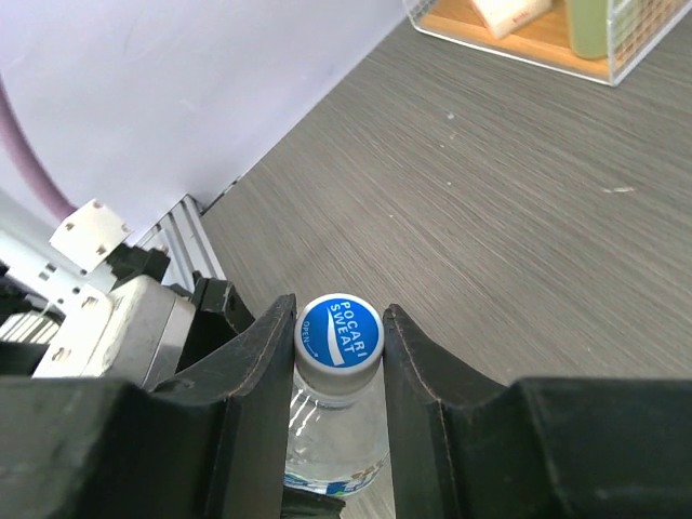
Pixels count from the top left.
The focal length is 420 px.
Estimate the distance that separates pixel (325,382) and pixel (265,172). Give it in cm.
55.1 cm
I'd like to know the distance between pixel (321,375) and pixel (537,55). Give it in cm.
47.5 cm
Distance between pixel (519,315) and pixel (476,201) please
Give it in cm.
12.9 cm
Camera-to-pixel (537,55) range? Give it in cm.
46.0 cm
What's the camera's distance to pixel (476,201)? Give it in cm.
43.3 cm
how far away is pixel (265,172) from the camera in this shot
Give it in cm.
63.8 cm
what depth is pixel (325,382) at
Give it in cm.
12.7 cm
